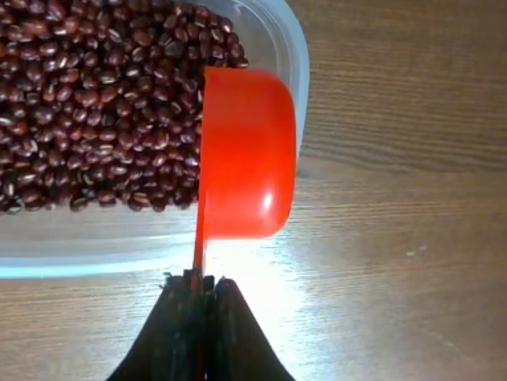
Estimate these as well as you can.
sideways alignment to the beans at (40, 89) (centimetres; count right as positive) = -6.7
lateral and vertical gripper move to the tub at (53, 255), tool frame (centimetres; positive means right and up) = [-5.9, -3.6]
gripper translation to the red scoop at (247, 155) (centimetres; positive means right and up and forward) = [+0.9, +2.6, +1.9]
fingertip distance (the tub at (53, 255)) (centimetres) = 9.0
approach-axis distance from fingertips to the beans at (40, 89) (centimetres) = 9.0
